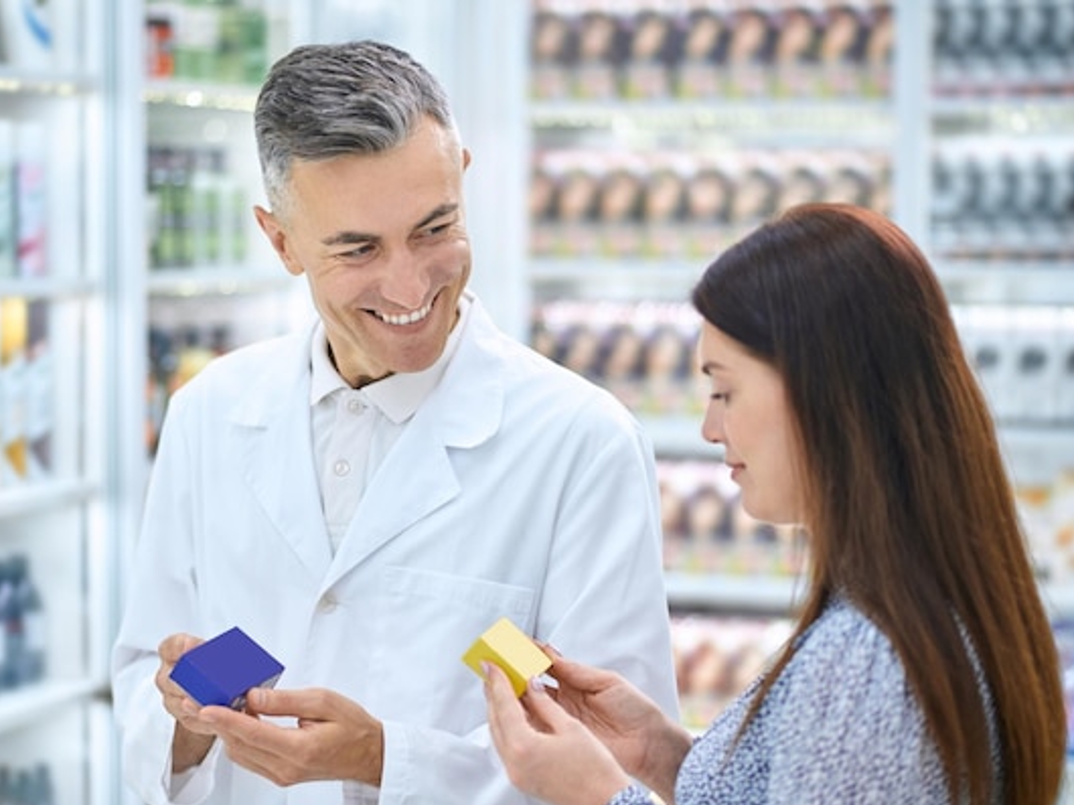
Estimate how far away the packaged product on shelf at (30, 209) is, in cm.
391.2
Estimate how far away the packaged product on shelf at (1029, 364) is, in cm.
518.4
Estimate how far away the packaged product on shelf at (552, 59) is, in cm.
555.1
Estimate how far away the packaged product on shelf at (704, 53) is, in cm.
543.6
